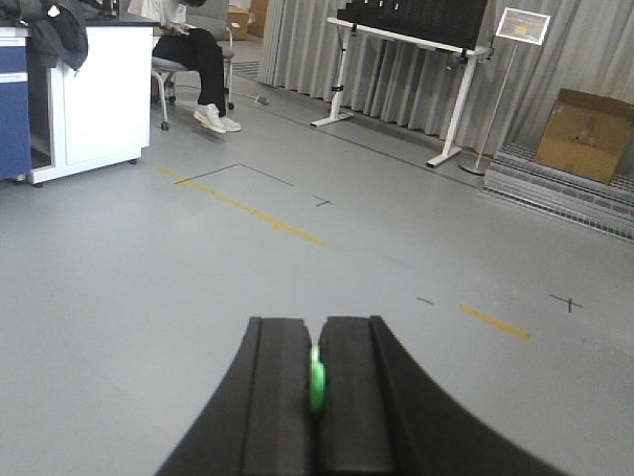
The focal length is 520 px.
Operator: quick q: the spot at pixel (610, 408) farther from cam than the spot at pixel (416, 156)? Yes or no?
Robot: No
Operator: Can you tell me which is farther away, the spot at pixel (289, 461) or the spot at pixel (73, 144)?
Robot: The spot at pixel (73, 144)
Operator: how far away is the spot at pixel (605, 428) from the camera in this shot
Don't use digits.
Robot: One hundred sixty-seven centimetres
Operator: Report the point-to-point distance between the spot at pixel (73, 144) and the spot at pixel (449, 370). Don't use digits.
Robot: One hundred ninety-seven centimetres
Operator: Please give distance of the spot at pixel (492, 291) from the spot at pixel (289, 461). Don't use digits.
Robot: Two hundred thirty-seven centimetres
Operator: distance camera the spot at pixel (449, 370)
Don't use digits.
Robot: One hundred seventy-eight centimetres
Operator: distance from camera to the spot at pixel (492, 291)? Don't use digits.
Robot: Two hundred thirty-one centimetres
